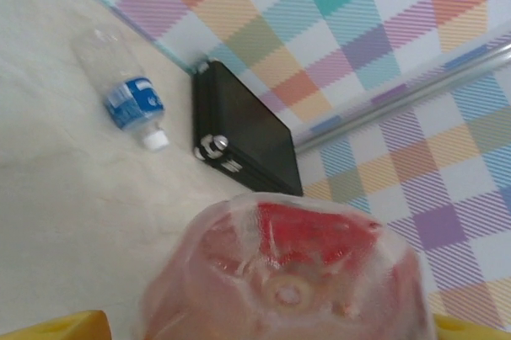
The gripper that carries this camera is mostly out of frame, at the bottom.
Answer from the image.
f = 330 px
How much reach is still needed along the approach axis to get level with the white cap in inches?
14.4 inches

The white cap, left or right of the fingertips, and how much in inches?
left by 4.8 inches

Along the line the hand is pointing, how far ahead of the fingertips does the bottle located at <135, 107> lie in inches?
14.0 inches

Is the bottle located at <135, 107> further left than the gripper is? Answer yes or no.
yes

